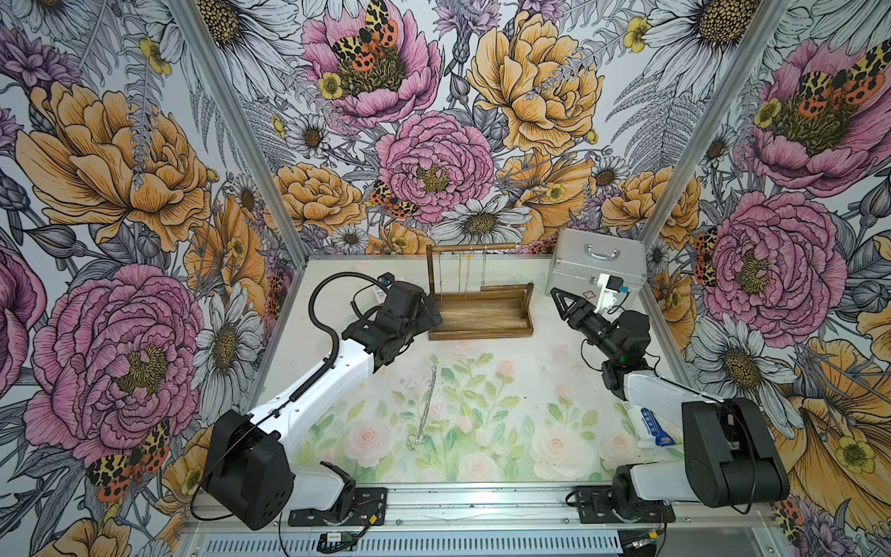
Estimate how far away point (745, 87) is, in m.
0.815
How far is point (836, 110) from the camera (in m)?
0.620
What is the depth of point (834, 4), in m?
0.623
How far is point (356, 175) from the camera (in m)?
1.032
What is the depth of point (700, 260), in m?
0.967
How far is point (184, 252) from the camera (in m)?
0.739
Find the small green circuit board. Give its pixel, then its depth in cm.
(328, 540), 73.1 cm
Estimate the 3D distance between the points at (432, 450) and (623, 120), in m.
0.956
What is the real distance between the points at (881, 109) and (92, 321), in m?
1.280
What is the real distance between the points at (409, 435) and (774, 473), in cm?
66.7
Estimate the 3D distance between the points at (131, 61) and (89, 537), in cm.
78.4
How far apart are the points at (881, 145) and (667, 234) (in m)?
0.559
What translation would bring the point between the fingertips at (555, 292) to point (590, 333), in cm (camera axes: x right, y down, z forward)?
5.3, 8.7, -8.3
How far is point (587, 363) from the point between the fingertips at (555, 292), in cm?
17.8
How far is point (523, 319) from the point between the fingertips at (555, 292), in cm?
23.8
